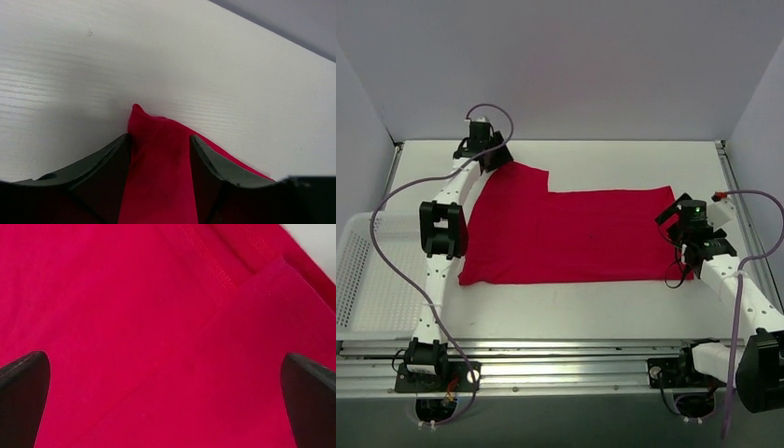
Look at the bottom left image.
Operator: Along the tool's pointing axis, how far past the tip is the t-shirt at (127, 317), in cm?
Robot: Around 9.7 cm.
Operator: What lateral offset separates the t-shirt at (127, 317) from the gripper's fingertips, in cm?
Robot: Left: 2.4 cm.
